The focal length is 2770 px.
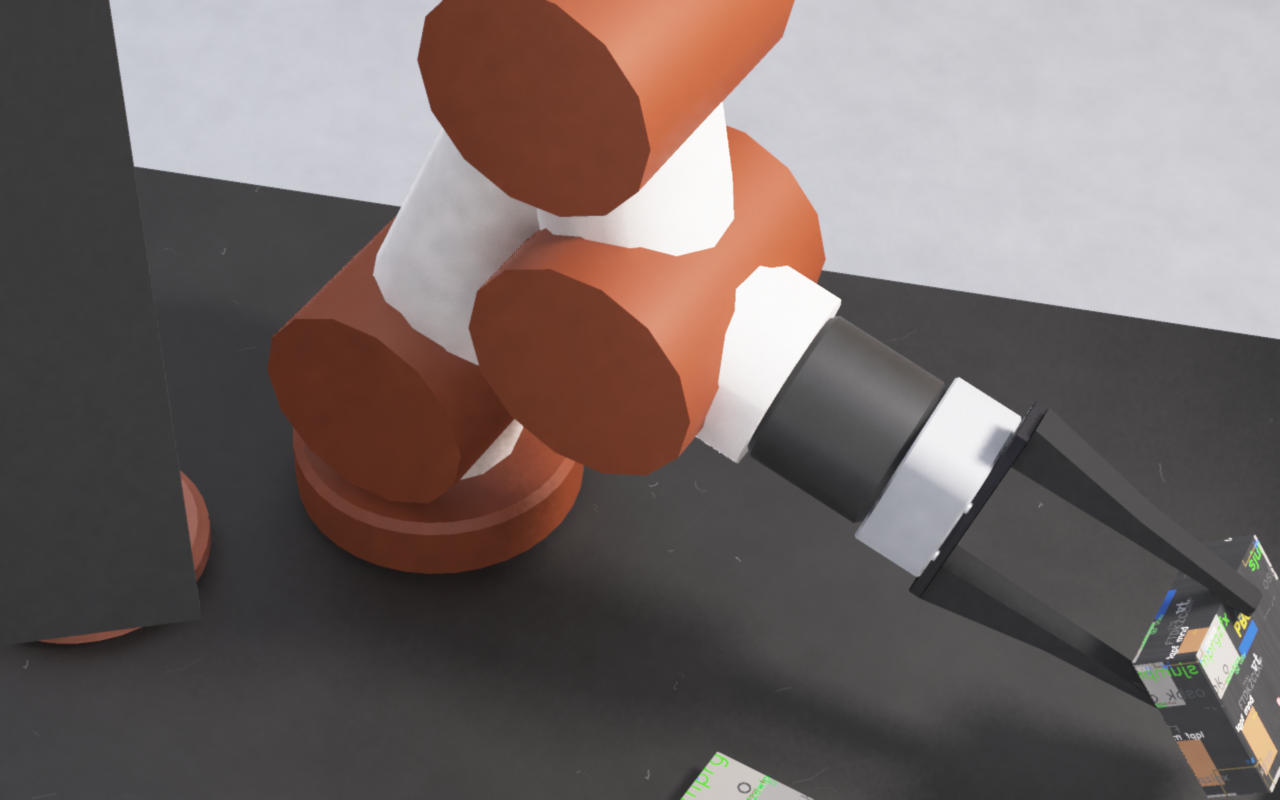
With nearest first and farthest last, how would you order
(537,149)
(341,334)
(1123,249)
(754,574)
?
(537,149)
(341,334)
(754,574)
(1123,249)

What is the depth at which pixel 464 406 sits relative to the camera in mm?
1234

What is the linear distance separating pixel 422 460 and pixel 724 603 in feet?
0.526

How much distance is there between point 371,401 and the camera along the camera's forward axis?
4.101ft

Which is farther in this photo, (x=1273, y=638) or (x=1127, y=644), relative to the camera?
(x=1127, y=644)

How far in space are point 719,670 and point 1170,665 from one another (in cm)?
24.3

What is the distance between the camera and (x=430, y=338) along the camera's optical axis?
1228 mm

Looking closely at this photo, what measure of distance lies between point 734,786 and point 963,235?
4.259ft

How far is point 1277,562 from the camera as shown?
1.324 m

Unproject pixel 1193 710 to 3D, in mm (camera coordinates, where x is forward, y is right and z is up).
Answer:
(1114, 223, -125)

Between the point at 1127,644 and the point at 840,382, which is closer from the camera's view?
the point at 840,382

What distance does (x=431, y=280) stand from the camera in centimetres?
120.1

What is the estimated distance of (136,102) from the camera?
2561 millimetres

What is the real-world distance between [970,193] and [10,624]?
1530 mm

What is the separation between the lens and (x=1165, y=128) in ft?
8.382

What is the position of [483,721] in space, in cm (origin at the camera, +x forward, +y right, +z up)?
(124.9, -7.1, -14.5)

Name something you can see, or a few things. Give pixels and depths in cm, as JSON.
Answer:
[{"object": "box", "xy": [1220, 675], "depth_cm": 110.7}]

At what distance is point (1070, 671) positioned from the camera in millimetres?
1274
